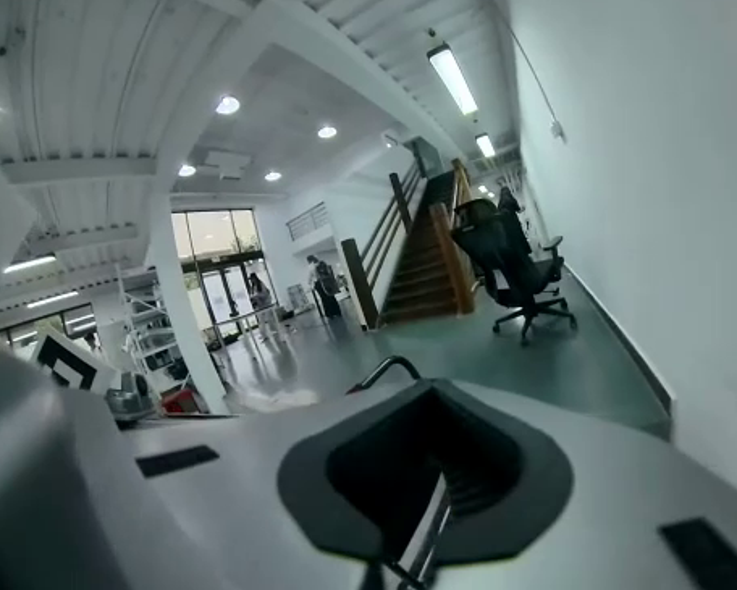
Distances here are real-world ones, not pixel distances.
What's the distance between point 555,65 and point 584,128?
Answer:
0.38 metres
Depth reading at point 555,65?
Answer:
0.68 metres
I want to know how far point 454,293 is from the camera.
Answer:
2.38 metres
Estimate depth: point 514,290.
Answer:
1.23 metres
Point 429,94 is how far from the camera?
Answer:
2.37 metres
